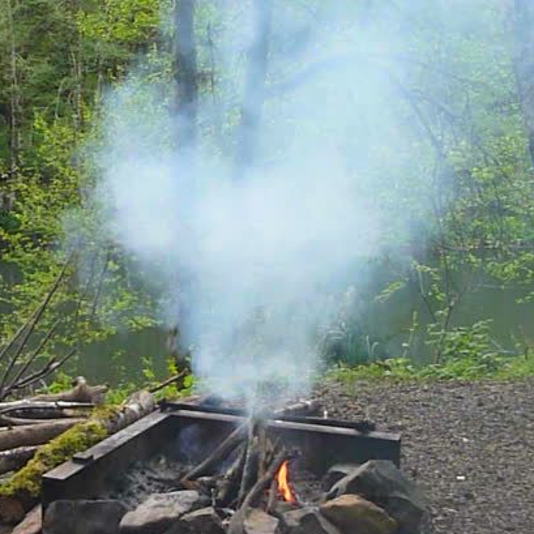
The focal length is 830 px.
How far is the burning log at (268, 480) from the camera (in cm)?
353.7
